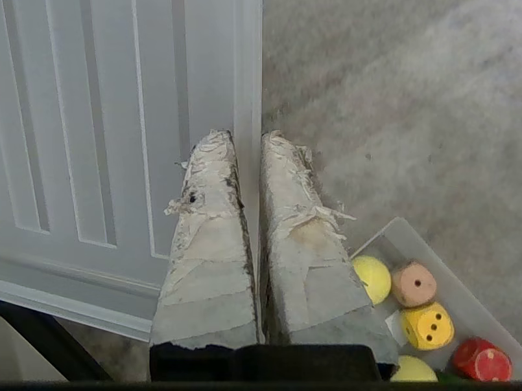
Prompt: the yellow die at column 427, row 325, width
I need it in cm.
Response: 5.8 cm

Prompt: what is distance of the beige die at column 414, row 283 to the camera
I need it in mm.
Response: 529 mm

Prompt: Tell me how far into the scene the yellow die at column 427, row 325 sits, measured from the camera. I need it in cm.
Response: 51.7 cm

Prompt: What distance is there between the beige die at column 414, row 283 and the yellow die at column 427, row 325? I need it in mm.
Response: 52 mm

